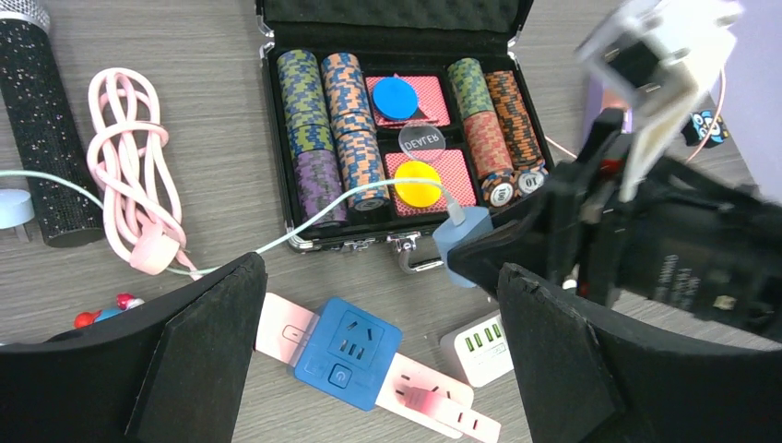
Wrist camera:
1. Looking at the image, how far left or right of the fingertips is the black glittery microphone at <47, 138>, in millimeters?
259 millimeters to the left
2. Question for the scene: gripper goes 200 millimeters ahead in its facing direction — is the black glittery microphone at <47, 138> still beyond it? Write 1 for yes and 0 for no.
0
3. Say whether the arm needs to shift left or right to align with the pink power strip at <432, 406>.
right
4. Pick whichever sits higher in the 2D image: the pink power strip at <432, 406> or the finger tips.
the finger tips
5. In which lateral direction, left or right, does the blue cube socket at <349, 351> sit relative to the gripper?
left
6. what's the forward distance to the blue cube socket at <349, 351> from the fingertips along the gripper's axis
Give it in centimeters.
2.6 centimeters
